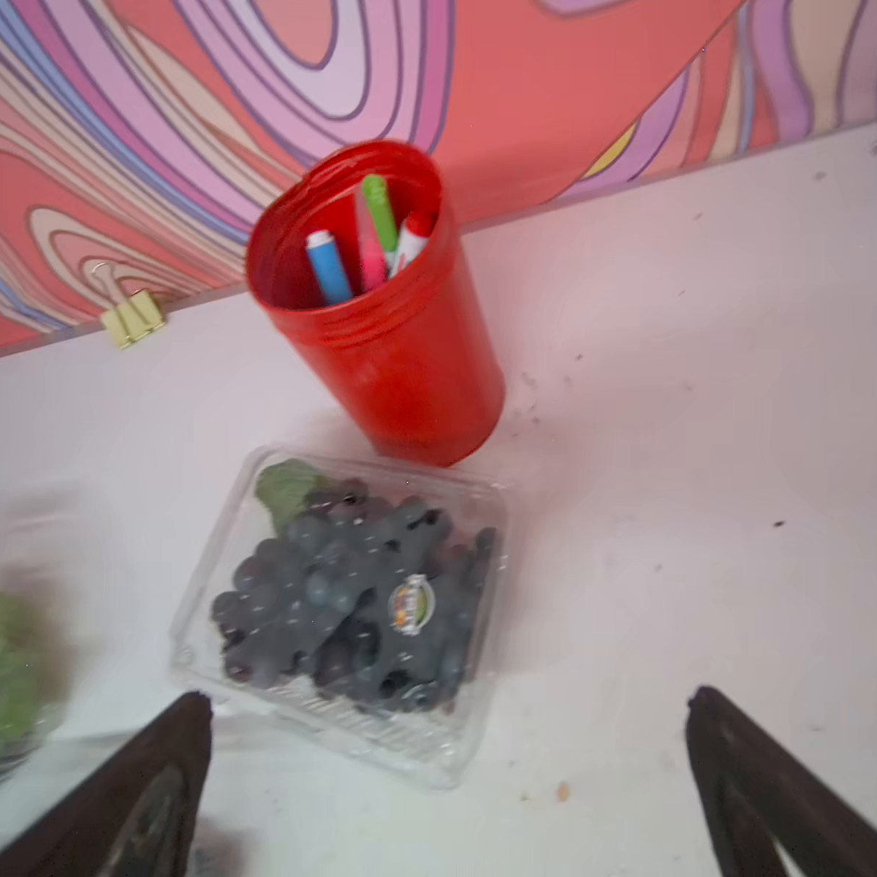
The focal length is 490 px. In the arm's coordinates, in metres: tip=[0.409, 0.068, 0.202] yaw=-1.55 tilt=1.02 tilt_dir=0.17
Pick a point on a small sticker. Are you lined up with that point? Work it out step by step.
Small sticker: at (414, 601)
Going straight down, the gripper lands at: (541, 738)
Gap right in the picture: about -0.050 m
Gap up in the picture: about 0.052 m
Picture right, in the arm's axes = (cos(yaw), sin(yaw)) = (cos(-1.55), sin(-1.55)) = (0.021, -1.000)
Picture up, in the arm's axes = (-sin(yaw), cos(yaw)) = (1.000, 0.021)
Move = gap right * picture right + gap up * picture up = -0.050 * (0.021, -1.000) + 0.052 * (1.000, 0.021) = (0.051, 0.051) m
New position = tip + move = (0.409, 0.068) + (0.051, 0.051) = (0.460, 0.119) m
Length of the move = sqrt(0.051^2 + 0.051^2) = 0.072 m
Lined up (within 0.02 m)? 0.072 >= 0.02, so no
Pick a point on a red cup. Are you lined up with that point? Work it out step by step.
Red cup: at (395, 348)
Going straight down, the gripper lands at: (541, 738)
Gap right in the picture: about -0.049 m
Gap up in the picture: about 0.155 m
Picture right, in the arm's axes = (cos(yaw), sin(yaw)) = (cos(-1.55), sin(-1.55)) = (0.021, -1.000)
Picture up, in the arm's axes = (-sin(yaw), cos(yaw)) = (1.000, 0.021)
Move = gap right * picture right + gap up * picture up = -0.049 * (0.021, -1.000) + 0.155 * (1.000, 0.021) = (0.154, 0.052) m
New position = tip + move = (0.409, 0.068) + (0.154, 0.052) = (0.563, 0.120) m
Length of the move = sqrt(0.154^2 + 0.052^2) = 0.163 m
Lined up (within 0.02 m)? 0.163 >= 0.02, so no
